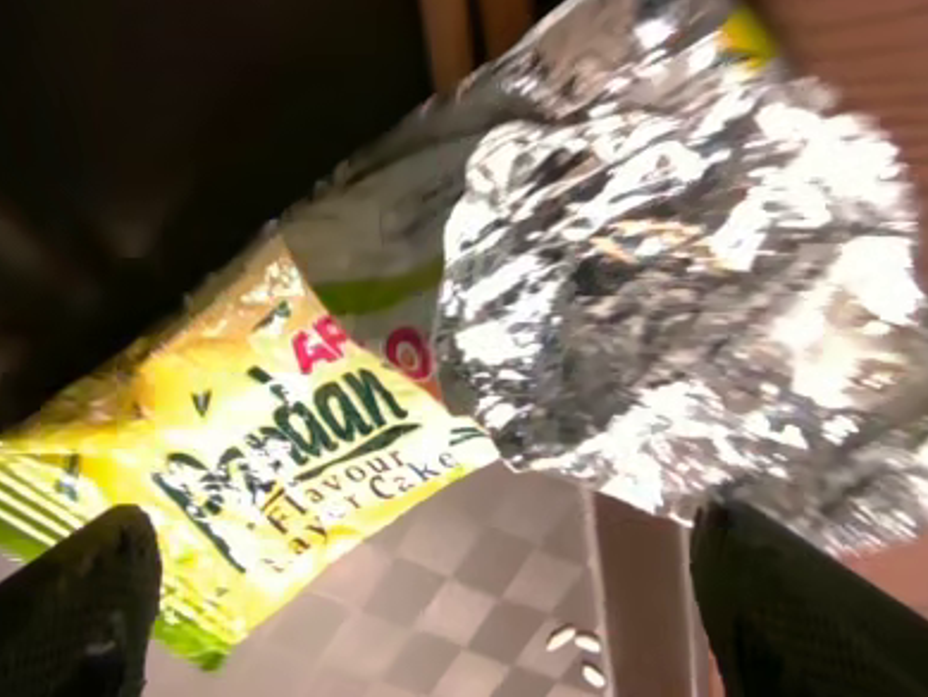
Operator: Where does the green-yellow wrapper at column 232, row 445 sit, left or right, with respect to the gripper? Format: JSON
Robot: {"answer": "left"}
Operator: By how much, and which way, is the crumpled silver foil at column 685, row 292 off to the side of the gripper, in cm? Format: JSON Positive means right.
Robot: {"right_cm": 3.6}
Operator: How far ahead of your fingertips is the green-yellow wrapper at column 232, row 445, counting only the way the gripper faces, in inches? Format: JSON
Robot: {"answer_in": 0.5}
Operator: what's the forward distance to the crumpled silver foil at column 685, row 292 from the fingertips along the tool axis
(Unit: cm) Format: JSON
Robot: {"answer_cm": 2.3}
